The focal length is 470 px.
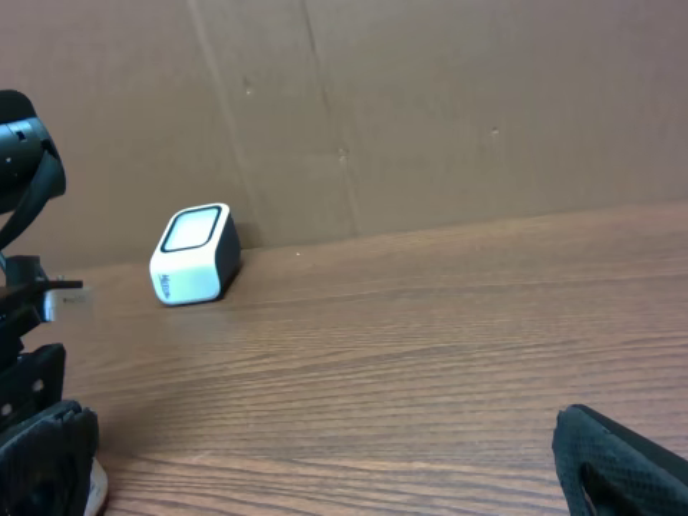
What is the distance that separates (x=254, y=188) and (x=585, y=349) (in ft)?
1.547

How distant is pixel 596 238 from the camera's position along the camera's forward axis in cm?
51.0

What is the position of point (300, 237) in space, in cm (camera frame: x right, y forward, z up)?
(-6.5, 68.8, 3.1)

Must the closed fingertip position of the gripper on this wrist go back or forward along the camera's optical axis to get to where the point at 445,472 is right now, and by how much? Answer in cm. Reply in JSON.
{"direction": "forward", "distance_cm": 19.9}

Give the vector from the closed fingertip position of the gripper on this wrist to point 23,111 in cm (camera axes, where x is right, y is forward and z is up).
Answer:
(-18.4, 16.8, 12.0)

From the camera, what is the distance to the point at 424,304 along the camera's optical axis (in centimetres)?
46.8

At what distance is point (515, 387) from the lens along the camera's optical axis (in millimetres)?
344

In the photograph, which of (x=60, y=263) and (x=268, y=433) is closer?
(x=268, y=433)

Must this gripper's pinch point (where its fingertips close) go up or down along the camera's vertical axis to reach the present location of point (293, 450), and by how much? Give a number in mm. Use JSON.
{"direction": "down", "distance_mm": 105}

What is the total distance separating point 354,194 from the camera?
63.6 centimetres

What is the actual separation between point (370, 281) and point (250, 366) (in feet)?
0.560

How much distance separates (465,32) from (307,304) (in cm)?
35.0

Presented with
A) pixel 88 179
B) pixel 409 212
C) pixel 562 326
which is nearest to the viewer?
pixel 562 326

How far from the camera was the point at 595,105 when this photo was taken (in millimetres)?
522

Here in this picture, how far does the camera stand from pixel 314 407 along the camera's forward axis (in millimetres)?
370

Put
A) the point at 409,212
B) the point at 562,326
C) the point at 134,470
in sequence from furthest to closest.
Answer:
the point at 409,212
the point at 562,326
the point at 134,470

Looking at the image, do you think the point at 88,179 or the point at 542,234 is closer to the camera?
the point at 542,234

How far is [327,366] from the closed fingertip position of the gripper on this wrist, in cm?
32.5

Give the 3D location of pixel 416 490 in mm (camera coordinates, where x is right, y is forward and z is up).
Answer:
(45, 287, -144)

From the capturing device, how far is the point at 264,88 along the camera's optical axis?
59.5 cm

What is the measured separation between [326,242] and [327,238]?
0.018 metres

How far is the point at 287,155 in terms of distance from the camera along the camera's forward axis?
2.076ft

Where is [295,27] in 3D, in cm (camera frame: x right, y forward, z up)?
(-5.8, 55.3, 27.6)

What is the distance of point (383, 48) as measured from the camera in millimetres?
543

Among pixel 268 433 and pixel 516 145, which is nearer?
pixel 268 433

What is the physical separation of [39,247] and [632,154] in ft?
3.099

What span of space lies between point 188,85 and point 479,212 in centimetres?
42.3
